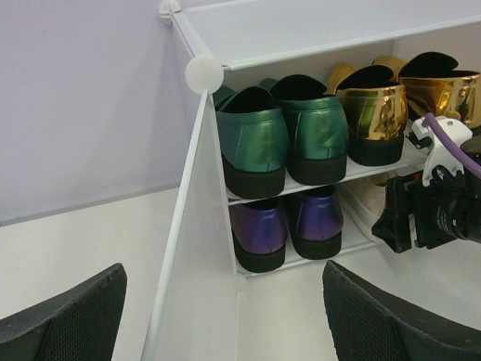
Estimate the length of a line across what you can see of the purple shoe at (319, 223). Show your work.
Actual span ≈ 7.6 cm
Opposite edges: (290, 229), (342, 219)
Apparent span = √((342 - 290)² + (229 - 219)²) = 53 px
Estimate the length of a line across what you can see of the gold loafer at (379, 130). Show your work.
Actual span ≈ 13.7 cm
Opposite edges: (361, 70), (389, 163)
Apparent span = √((389 - 361)² + (163 - 70)²) = 97 px
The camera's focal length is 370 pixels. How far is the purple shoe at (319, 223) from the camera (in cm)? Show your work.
Depth = focal length × actual span / apparent span = 370 × 7.6 / 53 = 53.1 cm
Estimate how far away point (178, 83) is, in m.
0.639
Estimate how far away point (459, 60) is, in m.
0.496
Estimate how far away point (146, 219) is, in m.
0.679
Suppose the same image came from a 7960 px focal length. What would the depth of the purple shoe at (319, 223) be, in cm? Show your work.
Depth = focal length × actual span / apparent span = 7960 × 7.6 / 53 = 1141.4 cm
